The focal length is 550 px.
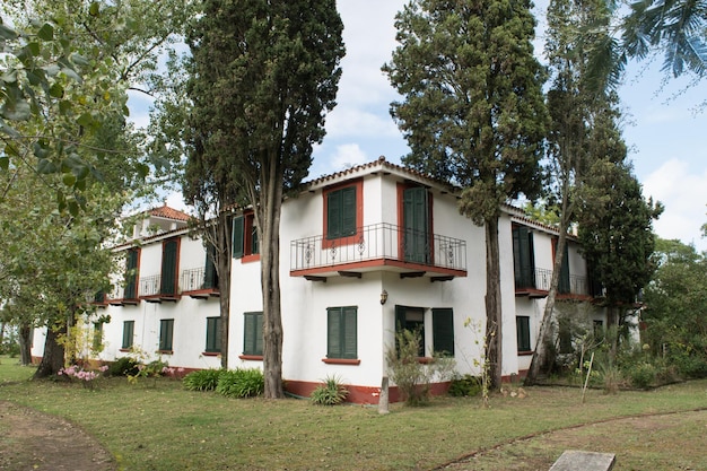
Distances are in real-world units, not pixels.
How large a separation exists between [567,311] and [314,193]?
33.9ft

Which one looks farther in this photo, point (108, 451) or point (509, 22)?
point (509, 22)

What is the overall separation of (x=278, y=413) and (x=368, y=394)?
2555 millimetres

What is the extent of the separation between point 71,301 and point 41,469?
6.40m

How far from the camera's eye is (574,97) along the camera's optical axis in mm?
17375

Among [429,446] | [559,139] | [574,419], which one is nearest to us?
[429,446]

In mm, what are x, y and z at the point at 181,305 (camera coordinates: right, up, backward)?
(-6843, -2782, -21766)

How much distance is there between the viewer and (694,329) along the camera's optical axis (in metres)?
19.0

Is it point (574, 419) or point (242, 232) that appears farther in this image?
point (242, 232)

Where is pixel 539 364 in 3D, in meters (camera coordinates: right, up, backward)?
(6.53, -4.53, -19.27)

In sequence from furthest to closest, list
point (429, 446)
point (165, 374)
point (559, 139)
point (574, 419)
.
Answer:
point (165, 374), point (559, 139), point (574, 419), point (429, 446)

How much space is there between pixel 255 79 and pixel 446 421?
9762 millimetres

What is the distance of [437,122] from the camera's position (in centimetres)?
1541

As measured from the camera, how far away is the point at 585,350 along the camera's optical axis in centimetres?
1692

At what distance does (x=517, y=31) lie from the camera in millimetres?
15156

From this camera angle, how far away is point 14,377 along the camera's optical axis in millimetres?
22281

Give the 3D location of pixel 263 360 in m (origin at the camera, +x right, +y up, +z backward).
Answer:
(-2.49, -3.48, -15.22)

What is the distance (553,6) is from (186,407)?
15975 mm

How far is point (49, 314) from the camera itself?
1476cm

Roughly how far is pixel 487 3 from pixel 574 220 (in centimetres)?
765

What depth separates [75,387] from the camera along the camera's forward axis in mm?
17984

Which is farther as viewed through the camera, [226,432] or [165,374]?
[165,374]

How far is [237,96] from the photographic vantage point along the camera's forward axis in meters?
14.4
